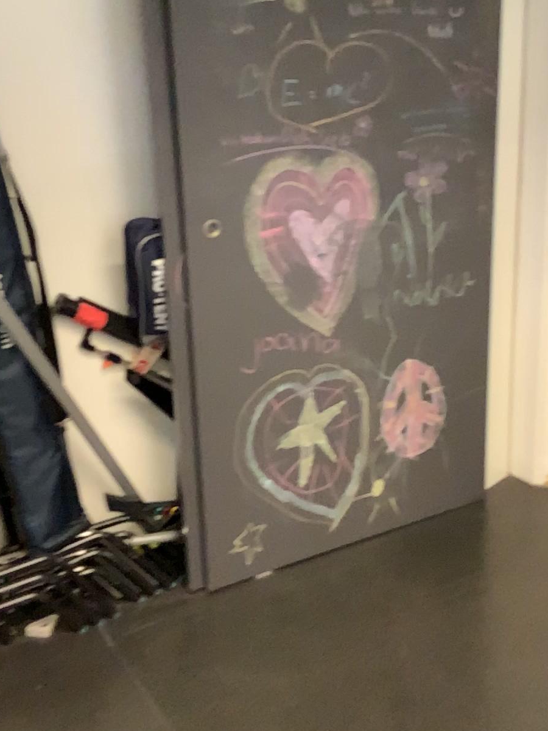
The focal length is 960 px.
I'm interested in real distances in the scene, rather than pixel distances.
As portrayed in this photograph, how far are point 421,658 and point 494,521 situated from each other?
75 centimetres

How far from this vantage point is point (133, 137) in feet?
8.35

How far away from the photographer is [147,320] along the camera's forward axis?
260 cm

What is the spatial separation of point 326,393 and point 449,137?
0.83 metres

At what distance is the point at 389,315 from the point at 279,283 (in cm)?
40

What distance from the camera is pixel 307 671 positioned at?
2446 mm

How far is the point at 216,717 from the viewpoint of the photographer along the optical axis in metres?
2.31

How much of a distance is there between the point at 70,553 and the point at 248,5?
1.54 metres

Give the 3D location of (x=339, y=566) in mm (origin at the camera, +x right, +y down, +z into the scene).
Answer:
(195, 597, 2900)

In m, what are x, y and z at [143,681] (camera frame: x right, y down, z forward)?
(-0.33, 0.78, 2.44)

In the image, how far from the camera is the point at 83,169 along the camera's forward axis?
2.57m

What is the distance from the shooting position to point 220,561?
2.79 metres

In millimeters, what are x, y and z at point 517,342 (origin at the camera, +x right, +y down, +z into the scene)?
(804, -75, 3171)

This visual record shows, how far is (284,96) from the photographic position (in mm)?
2465

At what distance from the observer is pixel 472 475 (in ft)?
10.6

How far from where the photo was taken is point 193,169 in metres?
2.41

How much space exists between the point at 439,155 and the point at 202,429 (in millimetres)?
1046
